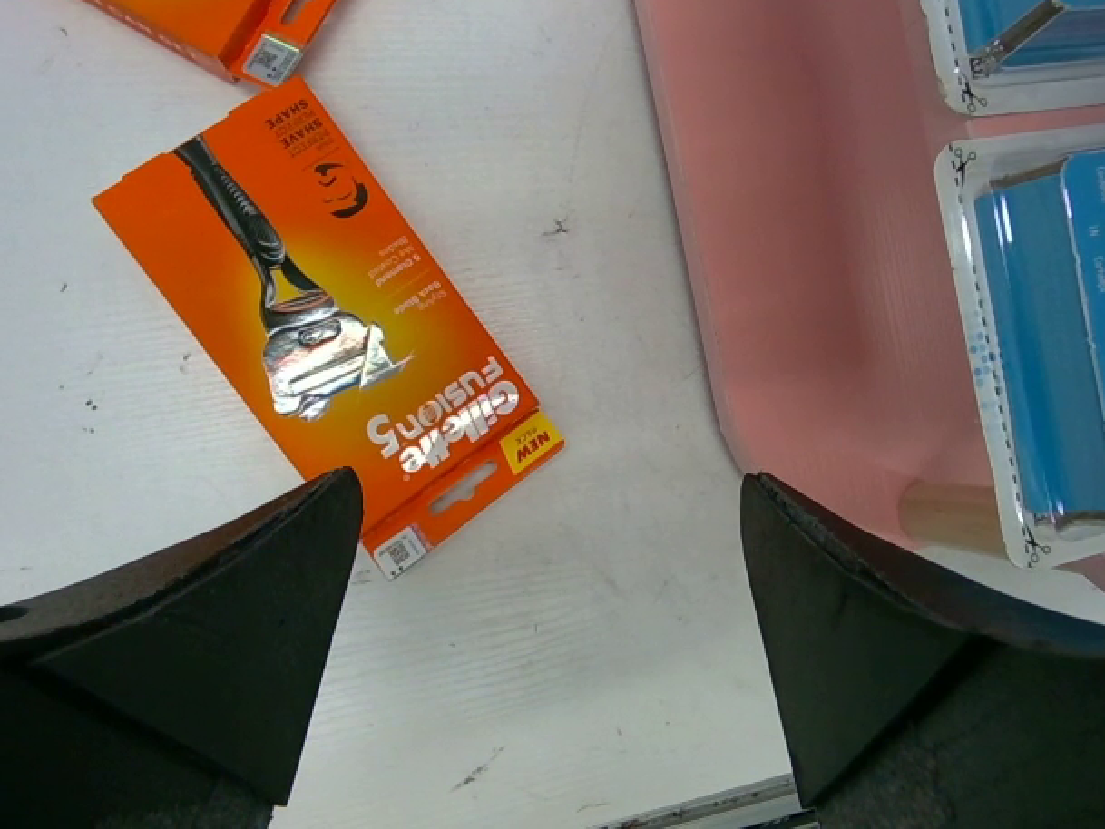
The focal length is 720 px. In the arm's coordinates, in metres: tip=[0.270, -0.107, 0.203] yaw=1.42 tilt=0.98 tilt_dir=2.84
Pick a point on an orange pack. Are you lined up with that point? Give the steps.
Orange pack: at (267, 234)
Going straight down, the gripper lands at: (485, 470)
Offset right in the picture ≈ -0.094 m
Offset up in the picture ≈ 0.098 m
Picture right, in the arm's axes = (cos(yaw), sin(yaw)) = (cos(1.42), sin(1.42)) = (0.150, 0.989)
Picture up, in the arm's axes = (-sin(yaw), cos(yaw)) = (-0.989, 0.150)
Move = offset right · picture right + offset up · picture up = -0.094 · (0.150, 0.989) + 0.098 · (-0.989, 0.150) = (-0.111, -0.078) m
Target = tip + move = (0.270, -0.107) + (-0.111, -0.078) = (0.159, -0.185) m
Distance to move = √((-0.111)² + (-0.078)²) = 0.136 m
Lined up (within 0.02 m)? 0.136 ≥ 0.02, so no
